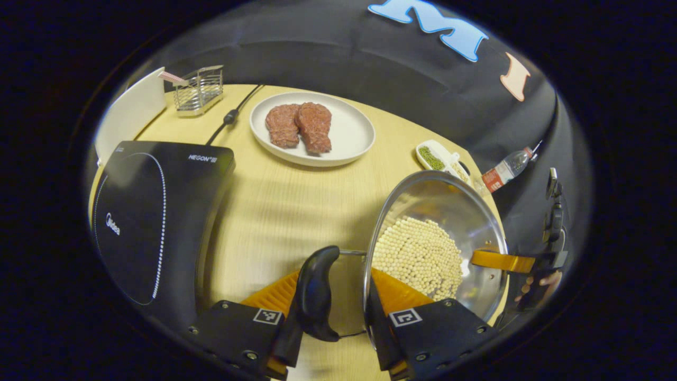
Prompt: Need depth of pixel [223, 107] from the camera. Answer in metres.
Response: Maybe 0.245 metres.

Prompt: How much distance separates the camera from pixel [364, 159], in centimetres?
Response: Looks like 28.0 centimetres.

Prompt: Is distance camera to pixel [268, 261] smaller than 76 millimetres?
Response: Nope.

